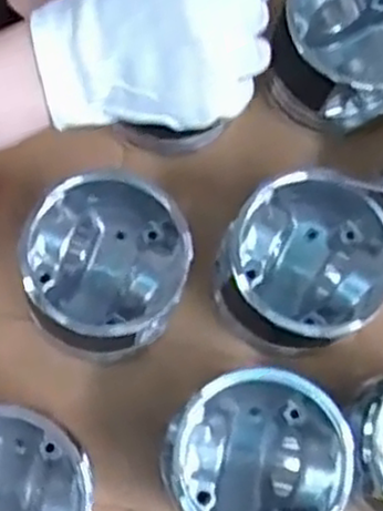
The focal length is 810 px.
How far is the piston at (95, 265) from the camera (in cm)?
58.2
